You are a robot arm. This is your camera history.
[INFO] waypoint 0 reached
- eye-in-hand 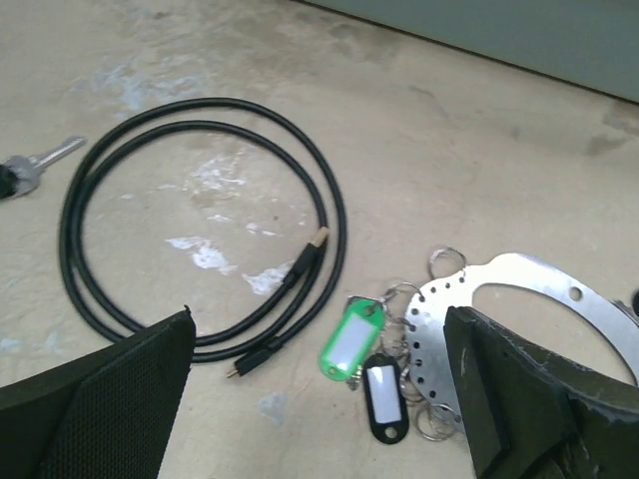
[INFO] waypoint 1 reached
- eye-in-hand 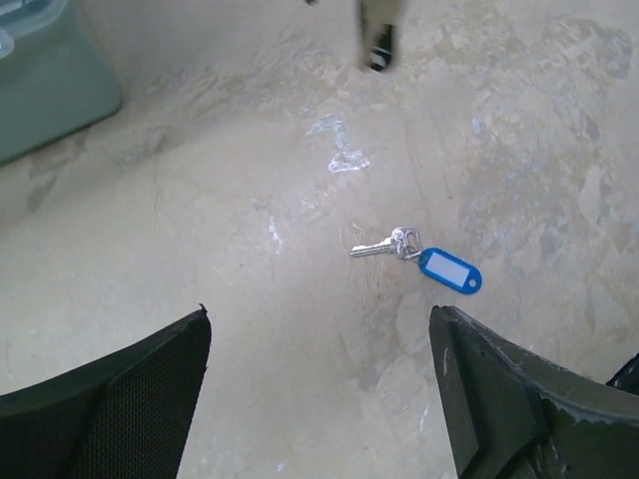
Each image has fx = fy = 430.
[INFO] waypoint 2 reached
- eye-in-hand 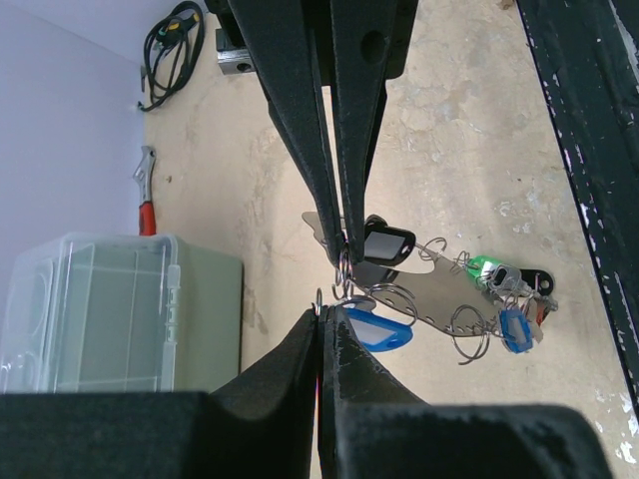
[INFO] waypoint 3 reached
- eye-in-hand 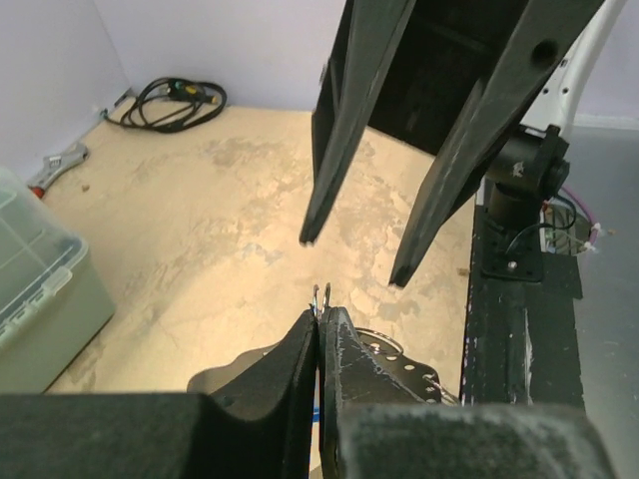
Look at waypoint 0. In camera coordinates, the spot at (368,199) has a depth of 26.8 cm.
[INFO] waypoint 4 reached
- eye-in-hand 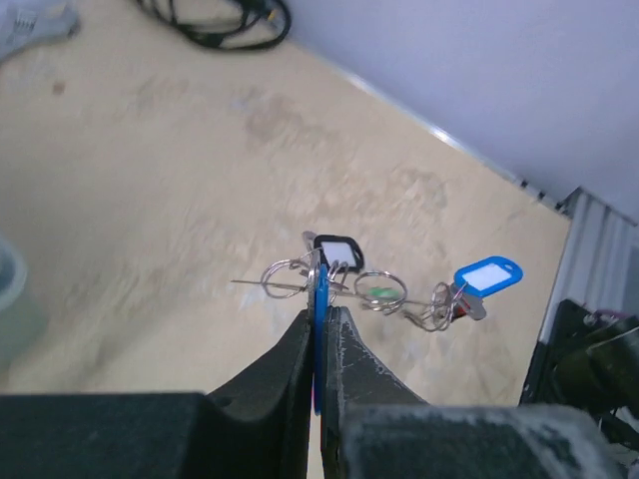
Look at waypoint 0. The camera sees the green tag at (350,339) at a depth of 24.1 cm.
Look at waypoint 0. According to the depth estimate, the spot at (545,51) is 26.7 cm from the camera.
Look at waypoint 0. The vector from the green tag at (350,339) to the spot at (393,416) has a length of 4.8 cm.
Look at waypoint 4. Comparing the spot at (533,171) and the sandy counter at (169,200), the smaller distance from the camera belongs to the sandy counter at (169,200).
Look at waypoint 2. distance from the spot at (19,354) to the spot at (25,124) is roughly 46.7 cm
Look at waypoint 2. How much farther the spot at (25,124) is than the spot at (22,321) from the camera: 28.2 cm.
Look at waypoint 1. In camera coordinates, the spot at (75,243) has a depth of 33.6 cm.
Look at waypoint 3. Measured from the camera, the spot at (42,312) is 41.1 cm away.
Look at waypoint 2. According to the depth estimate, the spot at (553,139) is 33.2 cm from the camera.
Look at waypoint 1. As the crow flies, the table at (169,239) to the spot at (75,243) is 7.1 cm.
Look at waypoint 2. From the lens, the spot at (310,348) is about 11.3 cm away.
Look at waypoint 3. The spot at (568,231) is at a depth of 52.4 cm.
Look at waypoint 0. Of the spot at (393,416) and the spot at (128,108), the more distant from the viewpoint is the spot at (128,108).
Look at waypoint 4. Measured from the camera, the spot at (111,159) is 46.0 cm away.
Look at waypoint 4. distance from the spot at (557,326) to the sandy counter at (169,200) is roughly 44.6 cm
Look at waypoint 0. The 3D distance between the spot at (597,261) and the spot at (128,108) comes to 31.4 cm.
